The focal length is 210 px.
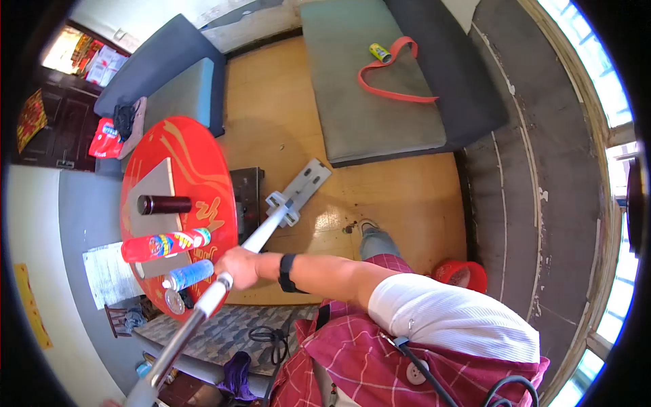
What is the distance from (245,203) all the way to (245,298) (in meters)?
0.70

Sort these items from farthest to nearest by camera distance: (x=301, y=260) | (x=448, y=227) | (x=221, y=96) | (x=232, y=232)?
(x=221, y=96), (x=448, y=227), (x=232, y=232), (x=301, y=260)

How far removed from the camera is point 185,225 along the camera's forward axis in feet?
2.17

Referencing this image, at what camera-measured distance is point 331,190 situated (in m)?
1.20

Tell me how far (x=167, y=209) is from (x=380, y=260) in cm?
82.2

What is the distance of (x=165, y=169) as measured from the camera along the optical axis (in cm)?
65.5

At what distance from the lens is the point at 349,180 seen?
3.872 ft

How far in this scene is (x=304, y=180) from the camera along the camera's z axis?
118.4cm

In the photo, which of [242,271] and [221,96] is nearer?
[242,271]

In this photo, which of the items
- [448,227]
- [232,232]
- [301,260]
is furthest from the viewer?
[448,227]

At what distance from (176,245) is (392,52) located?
1.19 meters

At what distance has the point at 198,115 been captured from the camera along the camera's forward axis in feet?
3.45

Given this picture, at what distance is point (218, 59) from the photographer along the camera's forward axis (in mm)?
1211

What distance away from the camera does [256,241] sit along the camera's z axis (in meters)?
0.57

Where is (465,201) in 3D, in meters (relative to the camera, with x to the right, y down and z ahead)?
(0.819, -0.023, 1.028)

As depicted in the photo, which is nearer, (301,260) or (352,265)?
(352,265)

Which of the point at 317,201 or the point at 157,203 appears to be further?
the point at 317,201

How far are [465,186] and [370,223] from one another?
2.032 feet

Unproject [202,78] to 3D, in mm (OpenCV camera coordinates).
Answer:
(-830, -849, 1023)

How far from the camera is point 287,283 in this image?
1.211 feet

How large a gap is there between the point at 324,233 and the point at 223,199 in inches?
27.37

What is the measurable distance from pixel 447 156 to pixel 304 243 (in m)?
1.01

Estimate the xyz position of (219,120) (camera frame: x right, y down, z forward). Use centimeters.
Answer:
(-77.0, -61.4, 127.6)
